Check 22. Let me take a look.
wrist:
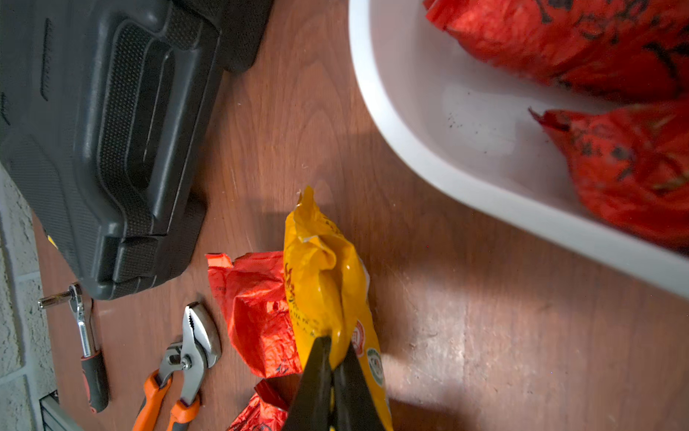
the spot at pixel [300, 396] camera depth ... 61 millimetres
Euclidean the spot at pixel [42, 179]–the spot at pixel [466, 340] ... 263 millimetres
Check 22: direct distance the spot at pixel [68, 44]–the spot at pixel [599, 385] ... 285 millimetres
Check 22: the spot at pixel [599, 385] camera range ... 108 millimetres
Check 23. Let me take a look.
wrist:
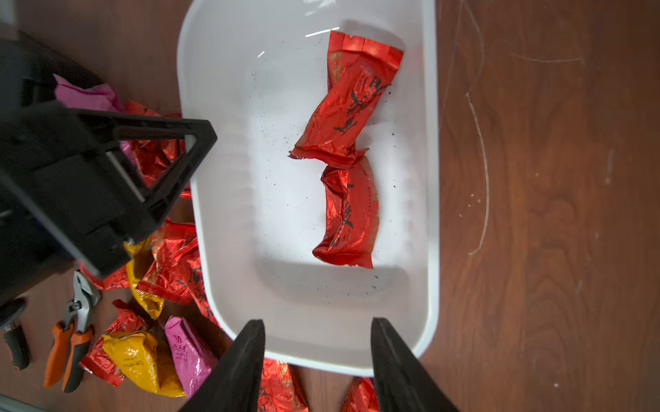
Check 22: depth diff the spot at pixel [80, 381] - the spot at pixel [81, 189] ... 195 millimetres
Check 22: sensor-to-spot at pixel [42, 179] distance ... 147 millimetres
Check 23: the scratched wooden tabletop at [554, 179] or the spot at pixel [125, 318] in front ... The scratched wooden tabletop at [554, 179]
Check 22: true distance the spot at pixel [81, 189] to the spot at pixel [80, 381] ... 370 millimetres
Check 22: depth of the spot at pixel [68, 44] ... 117 millimetres
